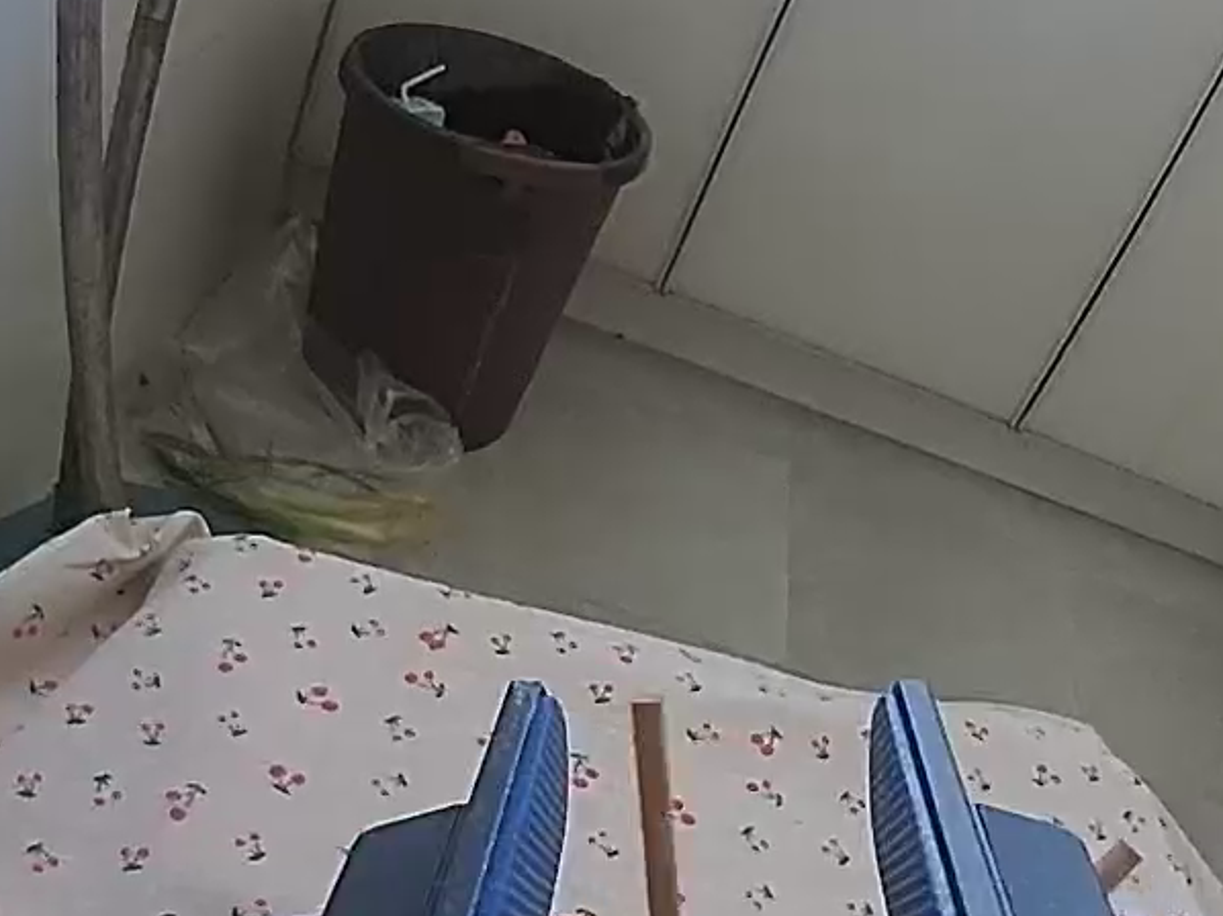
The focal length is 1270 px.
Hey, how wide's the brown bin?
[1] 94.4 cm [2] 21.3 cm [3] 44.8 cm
2

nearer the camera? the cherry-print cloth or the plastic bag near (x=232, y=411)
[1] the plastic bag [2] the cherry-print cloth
2

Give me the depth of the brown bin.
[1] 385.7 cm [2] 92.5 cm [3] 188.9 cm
2

